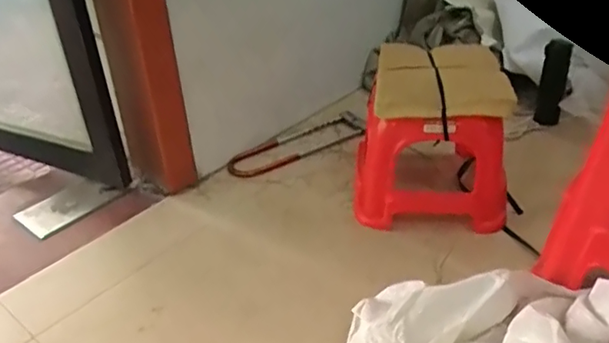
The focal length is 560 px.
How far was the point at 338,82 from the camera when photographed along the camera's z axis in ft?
5.854

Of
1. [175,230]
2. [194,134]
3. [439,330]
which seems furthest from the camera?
[194,134]

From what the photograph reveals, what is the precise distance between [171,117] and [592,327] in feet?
2.847

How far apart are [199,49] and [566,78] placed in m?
0.904

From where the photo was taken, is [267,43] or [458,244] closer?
[458,244]

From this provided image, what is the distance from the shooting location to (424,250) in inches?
42.57

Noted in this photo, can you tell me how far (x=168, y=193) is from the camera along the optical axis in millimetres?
1258

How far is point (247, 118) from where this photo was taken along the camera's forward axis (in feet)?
4.866

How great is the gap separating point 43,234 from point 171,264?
344 mm

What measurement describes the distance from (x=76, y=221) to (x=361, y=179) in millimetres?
632

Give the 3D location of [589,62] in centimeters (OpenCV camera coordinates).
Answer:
(73.4, -28.0, 144.9)

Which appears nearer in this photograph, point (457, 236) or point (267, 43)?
point (457, 236)

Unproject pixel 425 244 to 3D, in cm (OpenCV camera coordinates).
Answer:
(23.4, 14.0, 108.7)

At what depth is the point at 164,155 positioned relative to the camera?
1.222 m

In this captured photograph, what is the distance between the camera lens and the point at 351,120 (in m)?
1.494

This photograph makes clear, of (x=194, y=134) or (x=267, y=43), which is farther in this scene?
(x=267, y=43)

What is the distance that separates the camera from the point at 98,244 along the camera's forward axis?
1.156m

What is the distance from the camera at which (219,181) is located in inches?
51.09

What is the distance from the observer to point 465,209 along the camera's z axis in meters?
1.087

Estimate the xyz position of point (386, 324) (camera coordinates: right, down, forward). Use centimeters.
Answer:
(11.9, 22.2, 81.4)

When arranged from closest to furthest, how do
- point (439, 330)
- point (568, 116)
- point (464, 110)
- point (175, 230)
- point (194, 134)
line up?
point (439, 330)
point (464, 110)
point (175, 230)
point (194, 134)
point (568, 116)

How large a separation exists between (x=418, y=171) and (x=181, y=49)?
22.78 inches

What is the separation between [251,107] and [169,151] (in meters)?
0.332
